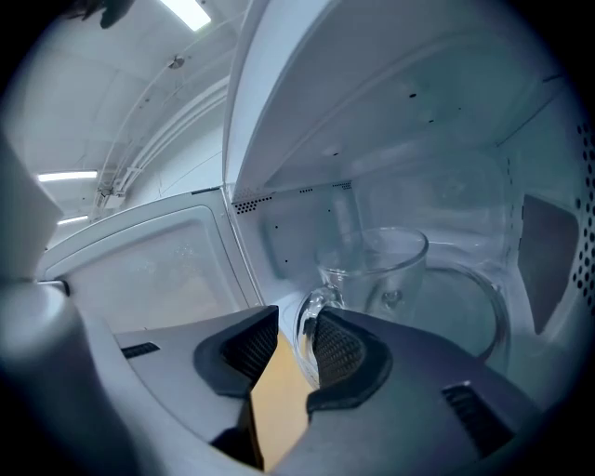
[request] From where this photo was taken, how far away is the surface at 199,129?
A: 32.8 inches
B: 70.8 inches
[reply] B
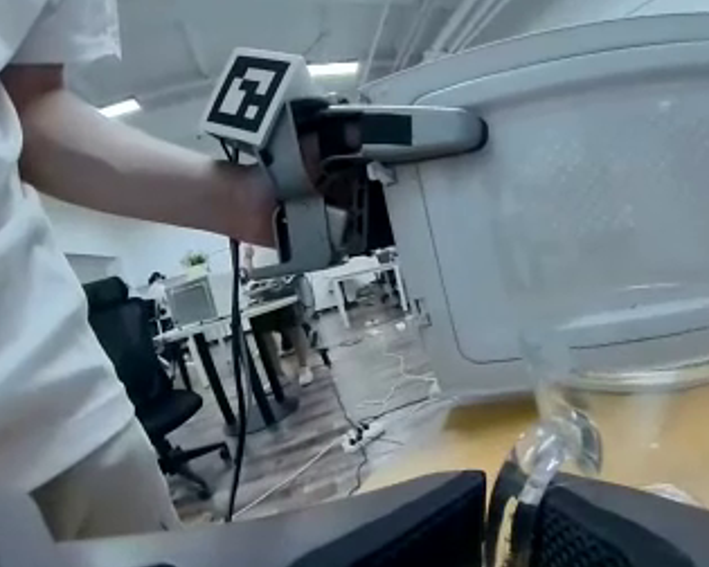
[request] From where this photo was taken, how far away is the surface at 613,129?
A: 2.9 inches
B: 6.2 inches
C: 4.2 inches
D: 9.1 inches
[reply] B
